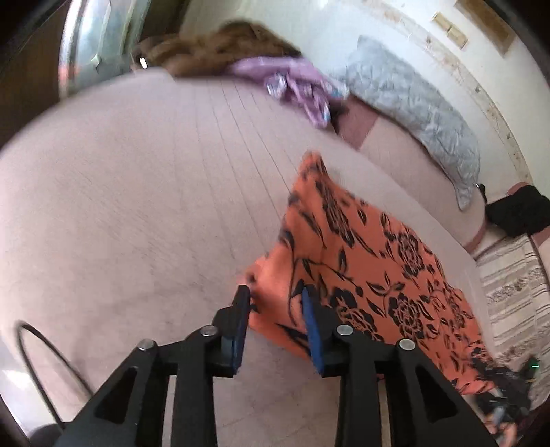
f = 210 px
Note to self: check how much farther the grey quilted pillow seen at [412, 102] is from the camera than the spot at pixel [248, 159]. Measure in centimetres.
around 11.3 cm
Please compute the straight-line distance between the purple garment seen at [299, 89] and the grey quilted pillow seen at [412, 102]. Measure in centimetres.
around 30.0 cm
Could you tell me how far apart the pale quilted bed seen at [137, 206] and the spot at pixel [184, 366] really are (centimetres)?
around 15.2 cm
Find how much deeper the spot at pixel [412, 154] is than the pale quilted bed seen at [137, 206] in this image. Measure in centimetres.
around 33.2 cm
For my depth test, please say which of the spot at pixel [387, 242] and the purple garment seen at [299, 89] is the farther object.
the purple garment seen at [299, 89]
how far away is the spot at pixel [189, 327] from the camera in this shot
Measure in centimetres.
around 12.6 cm
